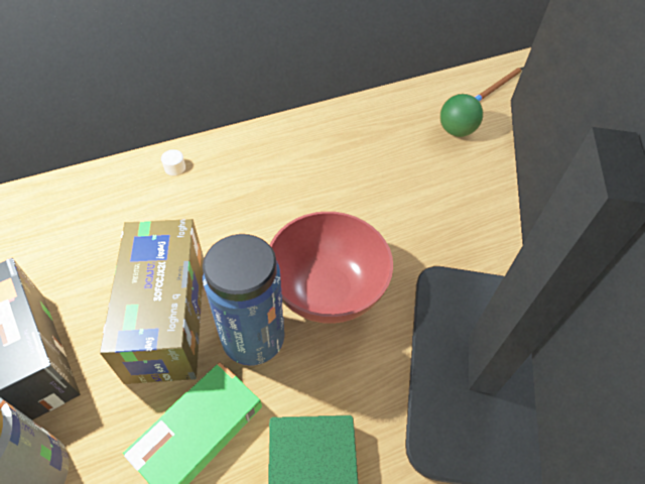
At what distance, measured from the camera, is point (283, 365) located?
19.40 inches

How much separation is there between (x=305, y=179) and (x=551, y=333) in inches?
14.22

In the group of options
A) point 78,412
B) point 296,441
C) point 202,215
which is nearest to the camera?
point 296,441

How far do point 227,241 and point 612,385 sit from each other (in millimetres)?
282

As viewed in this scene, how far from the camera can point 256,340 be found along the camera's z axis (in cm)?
44.5

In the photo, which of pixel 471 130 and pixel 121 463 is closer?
pixel 121 463

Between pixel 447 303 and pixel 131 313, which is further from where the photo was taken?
pixel 447 303

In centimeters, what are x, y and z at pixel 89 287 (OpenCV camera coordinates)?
(-24.8, 4.9, 53.8)

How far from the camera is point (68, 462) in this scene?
428 mm

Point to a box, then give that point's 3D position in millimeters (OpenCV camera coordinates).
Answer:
[194, 429], at (-110, 160, 434)

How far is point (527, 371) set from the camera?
48.6 centimetres

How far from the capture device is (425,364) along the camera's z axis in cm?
48.7

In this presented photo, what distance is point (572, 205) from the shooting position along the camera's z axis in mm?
299

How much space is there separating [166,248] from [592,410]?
1.219 feet

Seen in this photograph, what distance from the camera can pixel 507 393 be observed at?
0.472 m

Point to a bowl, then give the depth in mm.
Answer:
(332, 266), 558 mm

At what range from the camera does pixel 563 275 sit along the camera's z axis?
313mm

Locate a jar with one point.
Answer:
(245,297)

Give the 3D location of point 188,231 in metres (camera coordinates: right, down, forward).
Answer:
(-0.131, -0.010, 0.497)

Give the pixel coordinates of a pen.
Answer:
(499, 84)

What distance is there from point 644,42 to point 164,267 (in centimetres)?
40.4
